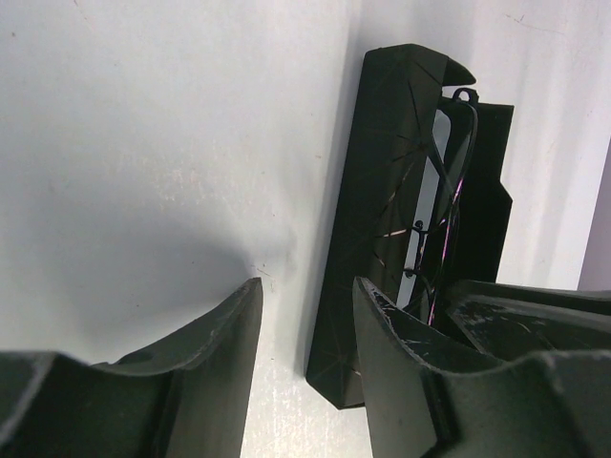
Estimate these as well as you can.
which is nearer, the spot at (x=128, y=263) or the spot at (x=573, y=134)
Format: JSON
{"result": "spot at (x=128, y=263)"}

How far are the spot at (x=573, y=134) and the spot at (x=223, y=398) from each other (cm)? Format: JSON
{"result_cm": 45.5}

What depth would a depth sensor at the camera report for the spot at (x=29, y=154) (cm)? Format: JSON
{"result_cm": 9.5}

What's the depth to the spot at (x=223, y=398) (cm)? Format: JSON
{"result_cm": 9.1}

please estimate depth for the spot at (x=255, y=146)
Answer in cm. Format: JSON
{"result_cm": 13.9}

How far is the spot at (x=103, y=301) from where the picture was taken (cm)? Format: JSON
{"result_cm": 11.4}

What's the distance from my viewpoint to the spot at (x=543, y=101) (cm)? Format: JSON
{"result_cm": 32.0}

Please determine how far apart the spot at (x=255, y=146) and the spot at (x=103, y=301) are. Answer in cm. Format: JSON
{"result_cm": 7.3}

